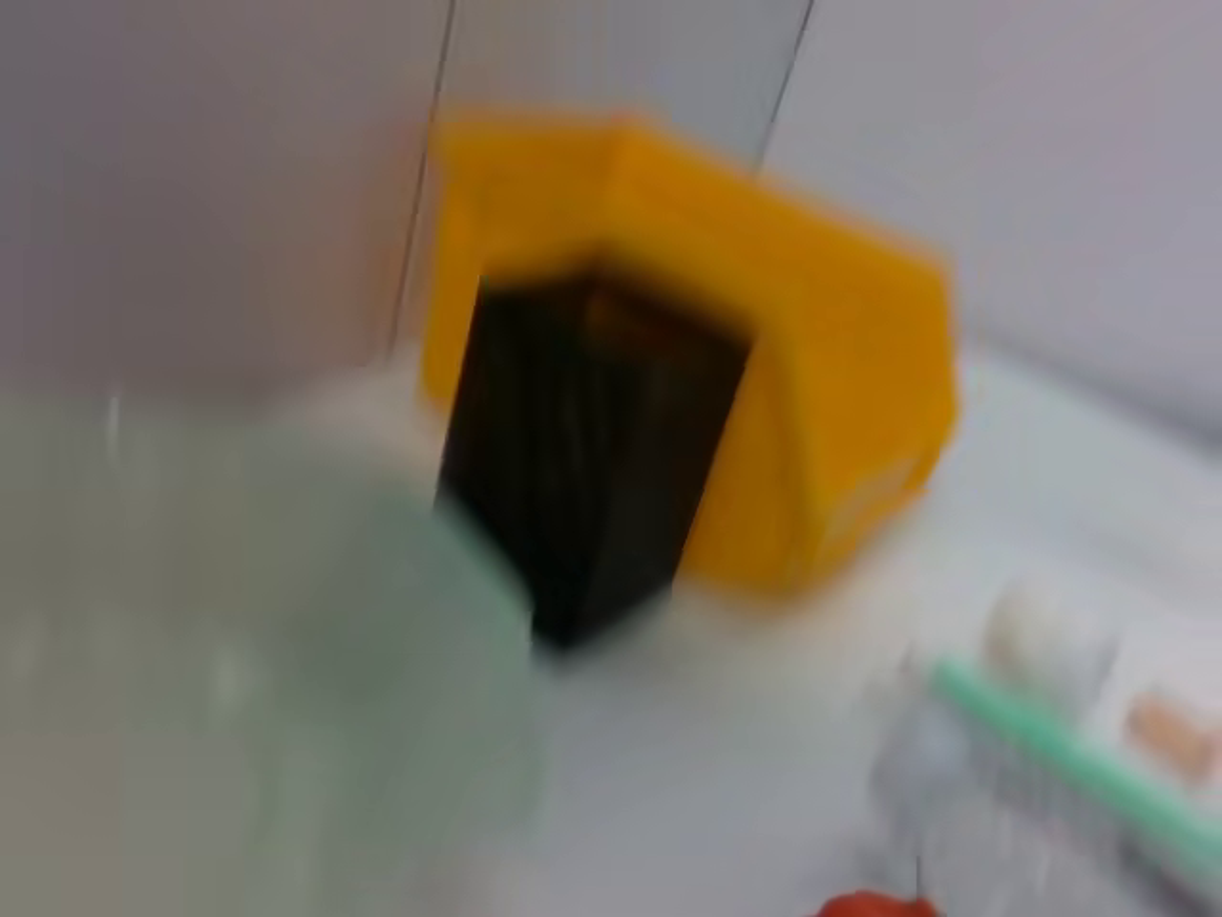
The width across the pen holder works out to 98 mm.
The z-distance from the camera to the green stick is 417 mm.
The pen holder at (583,461) lies at a distance from the green stick at (1089,767) of about 213 mm.
